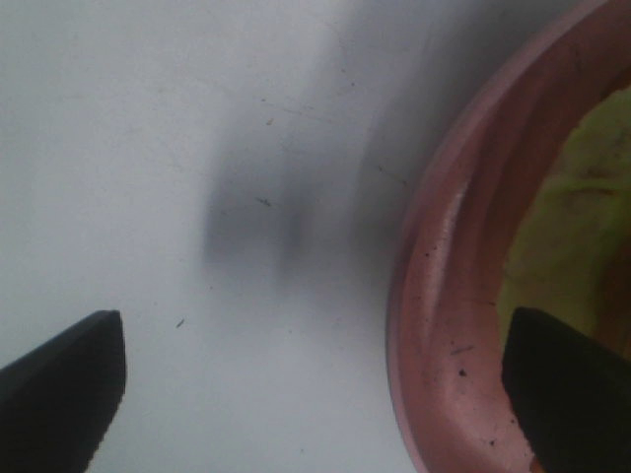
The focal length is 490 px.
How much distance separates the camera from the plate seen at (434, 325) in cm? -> approx. 16.3 cm
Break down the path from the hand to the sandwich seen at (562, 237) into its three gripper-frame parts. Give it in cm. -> 6.9 cm to the right, 1.7 cm up and 2.5 cm forward
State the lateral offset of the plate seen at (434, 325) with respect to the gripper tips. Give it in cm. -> 4.0 cm to the right
